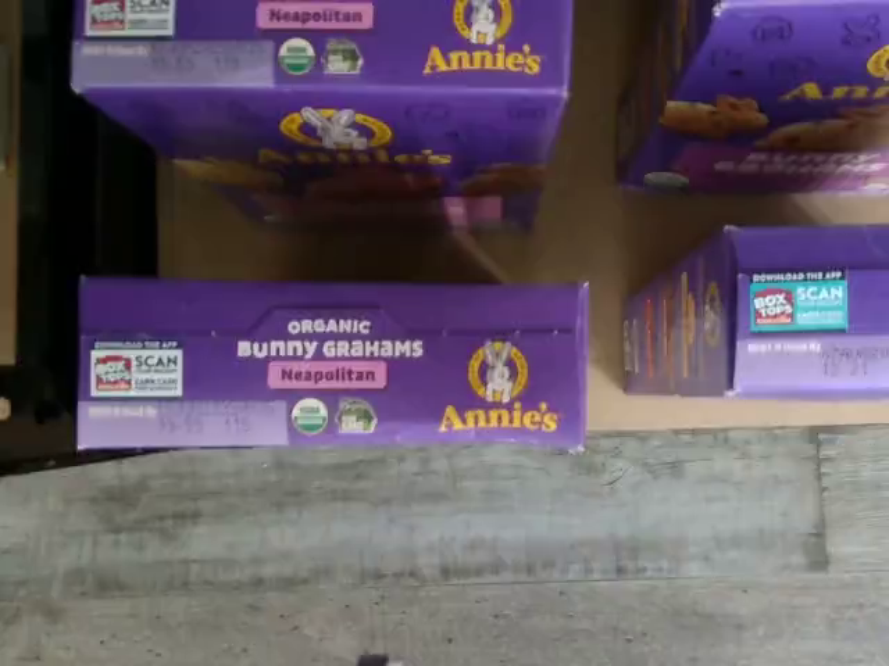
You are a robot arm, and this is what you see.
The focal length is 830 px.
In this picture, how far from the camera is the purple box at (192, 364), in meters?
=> The camera is 0.224 m from the purple box at (192, 364).
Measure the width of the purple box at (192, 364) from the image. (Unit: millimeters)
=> Looks like 43 mm.
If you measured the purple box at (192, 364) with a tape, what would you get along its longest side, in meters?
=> It measures roughly 0.135 m.
